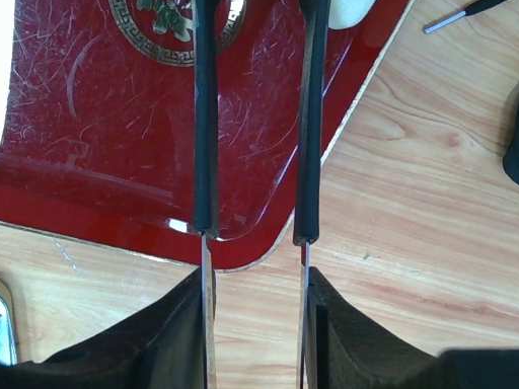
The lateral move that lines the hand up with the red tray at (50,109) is 95 millimeters to the left.
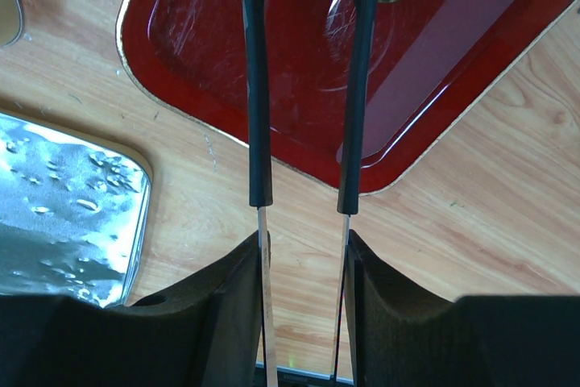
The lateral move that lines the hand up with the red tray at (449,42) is 76 millimeters to the right.
